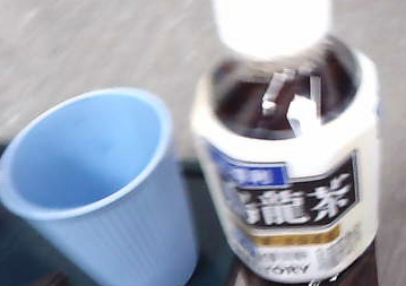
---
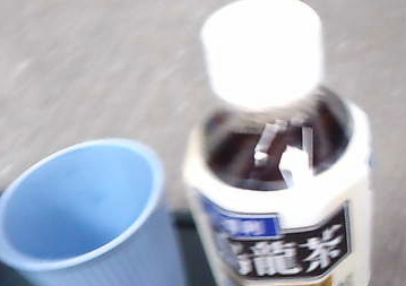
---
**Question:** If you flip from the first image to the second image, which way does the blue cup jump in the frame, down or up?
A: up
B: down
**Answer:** B

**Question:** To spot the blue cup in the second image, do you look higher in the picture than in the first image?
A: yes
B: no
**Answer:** B

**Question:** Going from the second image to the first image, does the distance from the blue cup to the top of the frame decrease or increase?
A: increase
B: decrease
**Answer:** B

